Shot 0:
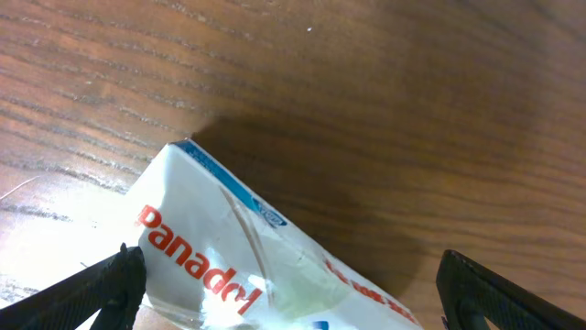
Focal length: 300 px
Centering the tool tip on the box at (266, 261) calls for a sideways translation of 0.7 cm to the left.
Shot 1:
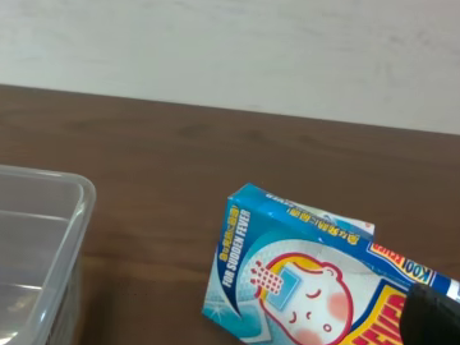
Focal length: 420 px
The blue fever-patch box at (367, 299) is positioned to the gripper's right.
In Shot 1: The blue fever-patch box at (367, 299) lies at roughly 21.7 cm from the camera.
